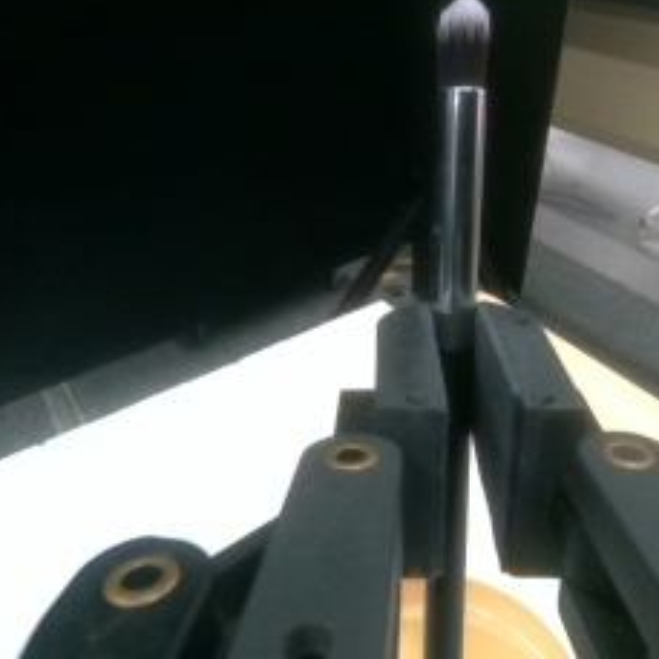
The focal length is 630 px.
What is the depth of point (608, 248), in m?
1.962
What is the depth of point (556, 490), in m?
0.076
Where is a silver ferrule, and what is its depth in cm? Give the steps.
Location: (464, 99)
Endpoints: (449, 347), (464, 88)
Size in the image = √((464 - 449)² + (347 - 88)²) = 259 px
Actual size ≈ 3.5 cm
Depth = focal length · actual size / size in the image = 630 · 3.5 / 259 = 8.5 cm
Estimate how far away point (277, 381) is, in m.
0.408
